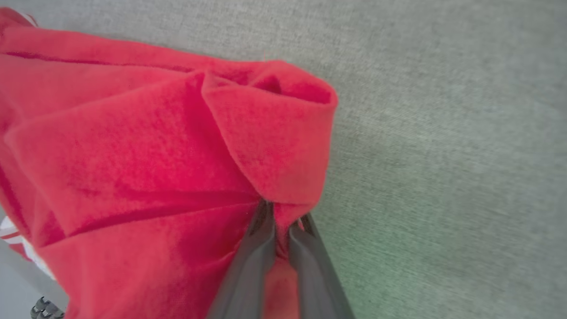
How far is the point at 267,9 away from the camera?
5.14 inches

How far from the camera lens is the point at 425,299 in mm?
115

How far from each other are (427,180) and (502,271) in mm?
54

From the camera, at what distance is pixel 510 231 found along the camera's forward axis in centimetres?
10.7

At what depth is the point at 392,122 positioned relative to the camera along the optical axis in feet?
0.383

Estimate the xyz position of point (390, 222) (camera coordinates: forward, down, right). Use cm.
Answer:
(11.7, 3.1, 5.3)

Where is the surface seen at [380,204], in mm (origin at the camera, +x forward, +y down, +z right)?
(118, 22, 48)

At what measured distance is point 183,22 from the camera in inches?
5.54

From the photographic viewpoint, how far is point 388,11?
119mm

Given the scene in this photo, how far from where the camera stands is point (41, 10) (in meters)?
0.174

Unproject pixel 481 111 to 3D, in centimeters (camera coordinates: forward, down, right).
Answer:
(11.0, -2.3, 9.4)

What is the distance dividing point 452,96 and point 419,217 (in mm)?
60

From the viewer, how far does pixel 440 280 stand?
113 mm

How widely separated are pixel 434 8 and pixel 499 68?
43 millimetres

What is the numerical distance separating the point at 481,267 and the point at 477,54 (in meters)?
0.102

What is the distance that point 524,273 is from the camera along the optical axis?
10.6 centimetres

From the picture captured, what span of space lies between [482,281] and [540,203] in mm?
45

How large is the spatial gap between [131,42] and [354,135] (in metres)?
0.149
